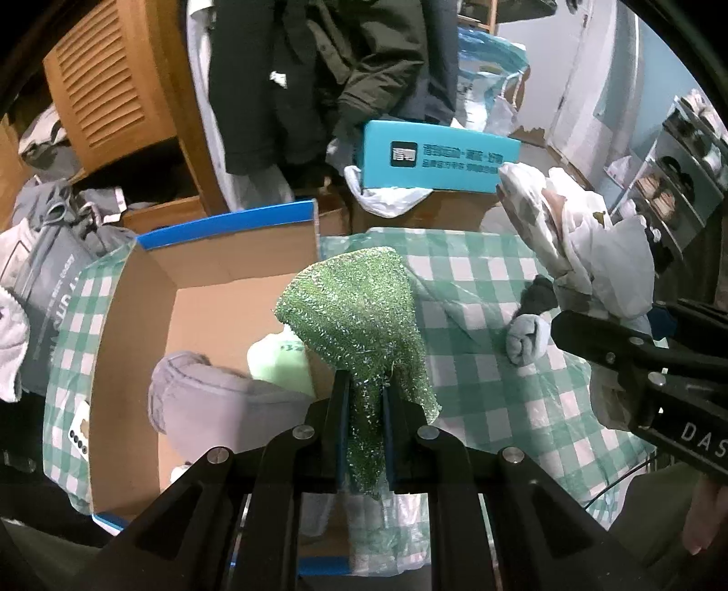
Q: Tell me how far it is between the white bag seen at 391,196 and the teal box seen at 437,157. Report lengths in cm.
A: Approximately 12.2 cm.
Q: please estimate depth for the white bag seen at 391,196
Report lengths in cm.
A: I'd estimate 50.9 cm.
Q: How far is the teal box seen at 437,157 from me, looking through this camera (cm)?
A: It's roughly 47.2 cm from the lens.
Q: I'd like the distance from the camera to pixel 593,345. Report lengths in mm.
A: The depth is 86 mm.
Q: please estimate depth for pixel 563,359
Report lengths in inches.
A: 12.1 in, roughly.
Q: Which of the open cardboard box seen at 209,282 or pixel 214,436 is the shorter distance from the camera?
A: I'd say pixel 214,436.
